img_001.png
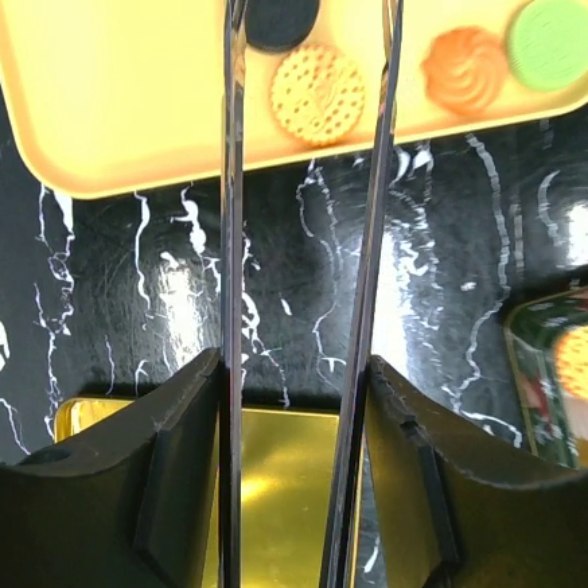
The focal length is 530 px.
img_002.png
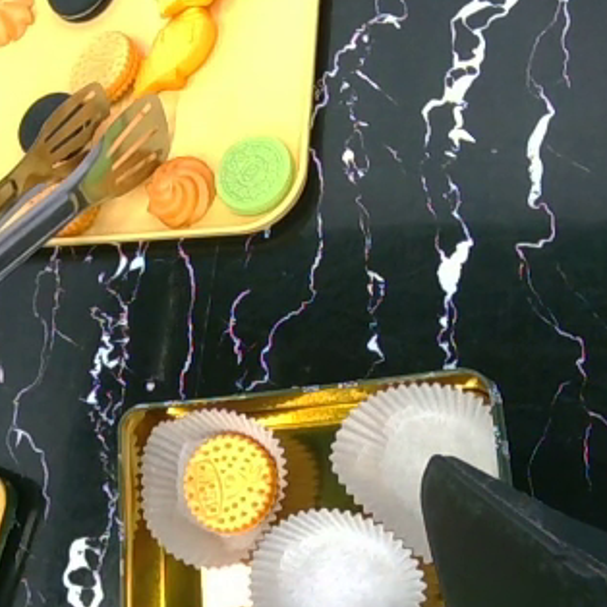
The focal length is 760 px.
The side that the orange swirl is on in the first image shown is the right.
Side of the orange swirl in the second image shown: left.
